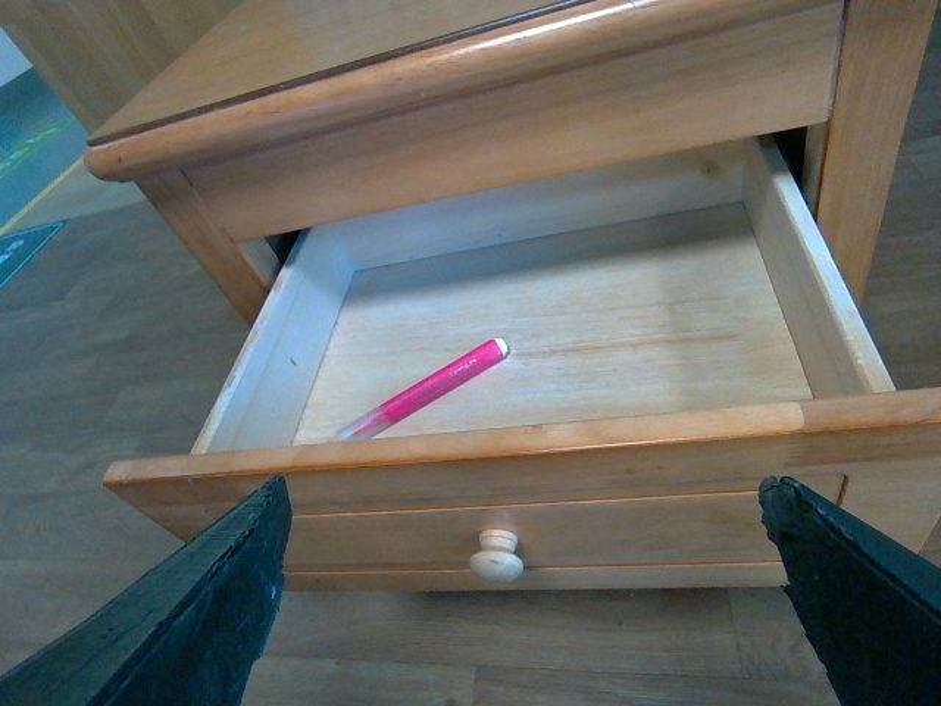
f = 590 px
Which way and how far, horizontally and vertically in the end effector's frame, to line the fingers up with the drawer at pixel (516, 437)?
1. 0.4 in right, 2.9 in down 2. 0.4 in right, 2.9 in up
1.
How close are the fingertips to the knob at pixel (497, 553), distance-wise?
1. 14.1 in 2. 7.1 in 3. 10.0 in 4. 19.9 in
2.
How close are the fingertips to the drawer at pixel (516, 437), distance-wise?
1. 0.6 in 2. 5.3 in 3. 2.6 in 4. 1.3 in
2.
